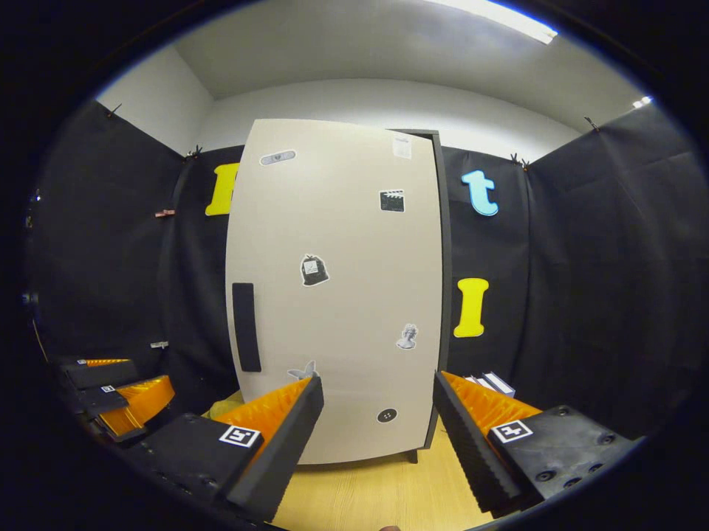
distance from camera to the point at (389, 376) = 37 centimetres.
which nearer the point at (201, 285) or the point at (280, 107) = The point at (201, 285).
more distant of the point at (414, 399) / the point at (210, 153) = The point at (210, 153).
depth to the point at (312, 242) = 35 centimetres.
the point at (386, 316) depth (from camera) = 37 centimetres.
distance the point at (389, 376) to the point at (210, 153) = 129 centimetres.
